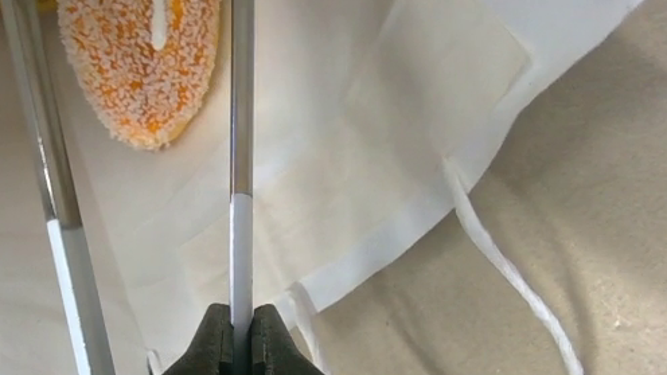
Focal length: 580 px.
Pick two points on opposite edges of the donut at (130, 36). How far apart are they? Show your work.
Actual size ~ 6.8 cm
Opposite edges: (61, 36), (218, 36)
Apparent size = 218 - 61 = 157 px
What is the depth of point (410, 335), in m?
0.219
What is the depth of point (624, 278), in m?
0.165
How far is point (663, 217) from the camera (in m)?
0.155
